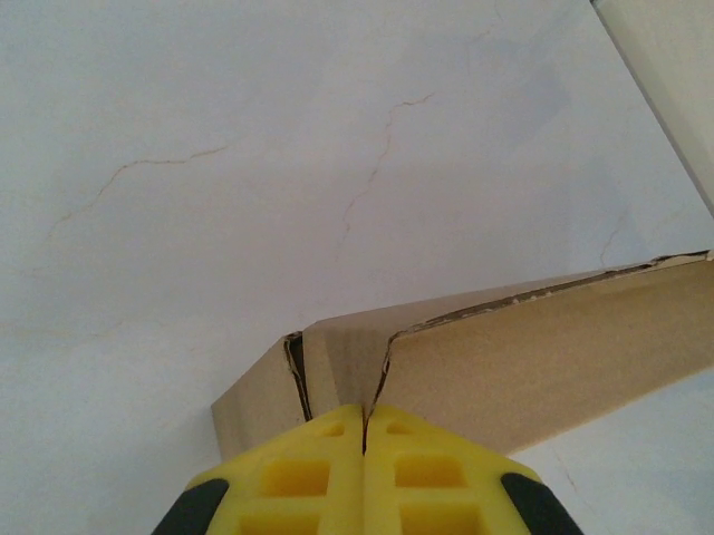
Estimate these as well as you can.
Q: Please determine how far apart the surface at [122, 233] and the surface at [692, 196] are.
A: 27.1 inches
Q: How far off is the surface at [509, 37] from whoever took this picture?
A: 21.6 inches
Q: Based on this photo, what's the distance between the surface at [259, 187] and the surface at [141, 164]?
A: 3.1 inches
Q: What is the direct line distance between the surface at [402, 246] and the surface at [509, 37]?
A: 14.6 inches
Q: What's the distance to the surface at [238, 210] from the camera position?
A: 12.0 inches
